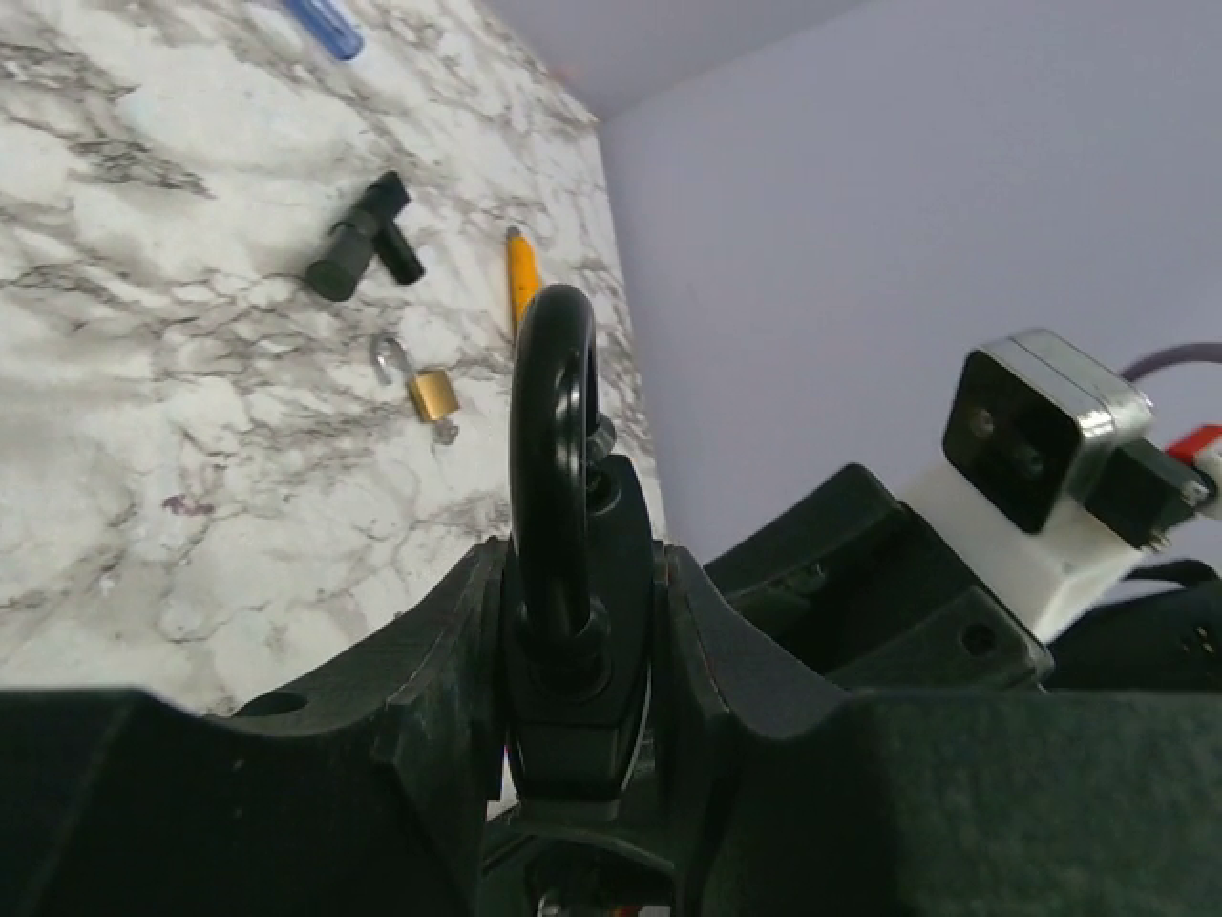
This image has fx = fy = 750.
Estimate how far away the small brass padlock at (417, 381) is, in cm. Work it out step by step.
True size ~ 7.2 cm
Edges: (372, 340), (451, 412)
Size in pixels = sqrt((451 - 372)**2 + (412 - 340)**2) = 107 px
Depth = focal length * true size / size in pixels = 750 * 7.2 / 107 = 50.5 cm
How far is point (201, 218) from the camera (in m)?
0.385
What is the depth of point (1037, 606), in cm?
19.2
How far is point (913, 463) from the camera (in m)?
0.781
